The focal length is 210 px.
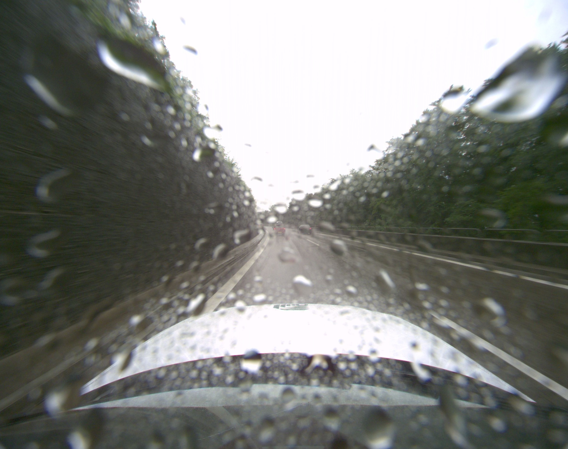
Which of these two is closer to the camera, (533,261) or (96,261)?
(96,261)

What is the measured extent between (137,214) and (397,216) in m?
30.3

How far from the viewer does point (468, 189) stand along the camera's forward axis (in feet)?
70.5

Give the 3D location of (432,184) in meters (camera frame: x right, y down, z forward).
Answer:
(16.81, -4.47, 24.64)

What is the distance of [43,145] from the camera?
10.4ft

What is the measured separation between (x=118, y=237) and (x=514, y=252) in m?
11.9

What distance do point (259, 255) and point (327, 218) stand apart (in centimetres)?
4228

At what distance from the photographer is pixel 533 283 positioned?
5324 millimetres

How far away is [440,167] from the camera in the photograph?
2479cm

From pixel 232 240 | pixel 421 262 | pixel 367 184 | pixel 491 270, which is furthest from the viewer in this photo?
pixel 367 184

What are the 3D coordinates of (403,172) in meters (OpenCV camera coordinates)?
(16.57, -7.20, 30.58)

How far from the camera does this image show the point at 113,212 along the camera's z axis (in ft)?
13.8

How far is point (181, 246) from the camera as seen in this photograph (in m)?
6.38

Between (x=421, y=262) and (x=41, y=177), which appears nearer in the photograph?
(x=41, y=177)

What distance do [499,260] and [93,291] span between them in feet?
37.4

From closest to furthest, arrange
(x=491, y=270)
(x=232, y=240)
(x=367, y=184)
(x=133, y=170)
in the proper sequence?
(x=133, y=170) < (x=491, y=270) < (x=232, y=240) < (x=367, y=184)

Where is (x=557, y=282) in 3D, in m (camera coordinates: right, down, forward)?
(6.70, 1.44, 5.28)

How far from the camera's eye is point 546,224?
12.2 m

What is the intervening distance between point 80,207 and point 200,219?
16.1ft

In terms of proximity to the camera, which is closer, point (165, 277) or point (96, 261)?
point (96, 261)

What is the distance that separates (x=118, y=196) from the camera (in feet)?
14.7

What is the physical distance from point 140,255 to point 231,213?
31.6 ft

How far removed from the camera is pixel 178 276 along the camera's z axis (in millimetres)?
5765
